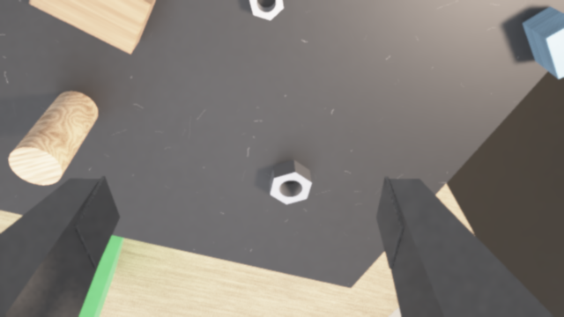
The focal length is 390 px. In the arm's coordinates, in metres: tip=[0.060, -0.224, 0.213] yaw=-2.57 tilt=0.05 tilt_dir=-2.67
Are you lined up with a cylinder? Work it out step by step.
Cylinder: pixel (54, 139)
Spot straight below the gripper: (254, 3)
Error right in the image ≈ -0.127 m
Error up in the image ≈ -0.067 m
Image right, in the arm's axes = (cos(yaw), sin(yaw)) = (cos(-2.57), sin(-2.57)) = (-0.841, -0.541)
Image up, in the arm's axes = (-sin(yaw), cos(yaw)) = (0.541, -0.841)
Move = error right · image right + error up · image up = -0.127 · (-0.841, -0.541) + (-0.067) · (0.541, -0.841) = (0.071, 0.125) m
Target = tip + move = (0.060, -0.224) + (0.071, 0.125) = (0.131, -0.099) m
Distance to move = √(0.071² + 0.125²) = 0.144 m
Lined up (within 0.02 m)? 0.144 ≥ 0.02, so no
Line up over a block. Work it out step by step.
Block: pixel (547, 40)
Spot straight below the gripper: (254, 3)
Error right in the image ≈ 0.184 m
Error up in the image ≈ -0.019 m
Image right, in the arm's axes = (cos(yaw), sin(yaw)) = (cos(-2.57), sin(-2.57)) = (-0.841, -0.541)
Image up, in the arm's axes = (-sin(yaw), cos(yaw)) = (0.541, -0.841)
Move = error right · image right + error up · image up = 0.184 · (-0.841, -0.541) + (-0.019) · (0.541, -0.841) = (-0.165, -0.084) m
Target = tip + move = (0.060, -0.224) + (-0.165, -0.084) = (-0.105, -0.308) m
Distance to move = √((-0.165)² + (-0.084)²) = 0.185 m
Lined up before the move (within 0.02 m)? 0.185 ≥ 0.02, so no
